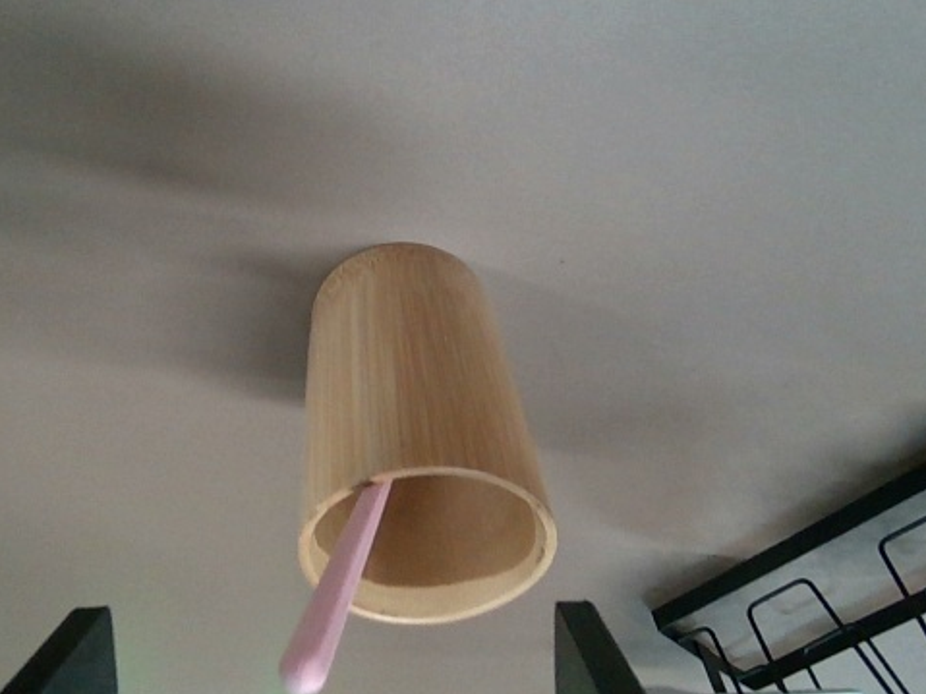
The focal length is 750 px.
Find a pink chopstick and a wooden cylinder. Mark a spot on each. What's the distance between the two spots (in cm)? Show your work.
Pink chopstick: at (308, 662), depth: about 13.3 cm
Wooden cylinder: at (410, 395), depth: about 23.9 cm
Gap in the image plane: about 4.5 cm
Depth gap = 23.9 - 13.3 = 10.6 cm
Straight-line distance = sqrt(gap in the image plane^2 + depth gap^2) = sqrt(4.5^2 + 10.6^2) = 11.5 cm
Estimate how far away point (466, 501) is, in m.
0.279
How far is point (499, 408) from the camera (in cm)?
24.8
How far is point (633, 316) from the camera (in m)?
0.336
